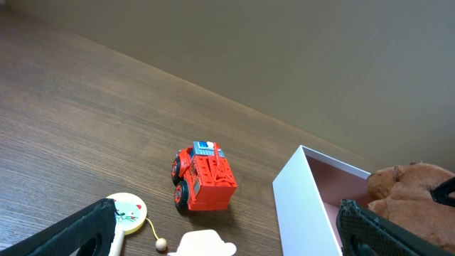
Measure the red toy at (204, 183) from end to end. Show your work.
True span ≈ 8.4 cm
Edge pixels: (204, 141), (204, 210)
Span in the image = 210 − 141 = 69 px
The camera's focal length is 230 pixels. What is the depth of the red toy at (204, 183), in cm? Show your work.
Depth = focal length × true span / span in the image = 230 × 8.4 / 69 = 28.0 cm
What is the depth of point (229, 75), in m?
0.597
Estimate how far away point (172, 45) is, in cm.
57.0
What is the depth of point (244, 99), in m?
0.632
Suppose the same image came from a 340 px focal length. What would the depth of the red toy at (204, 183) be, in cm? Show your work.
Depth = focal length × true span / span in the image = 340 × 8.4 / 69 = 41.4 cm
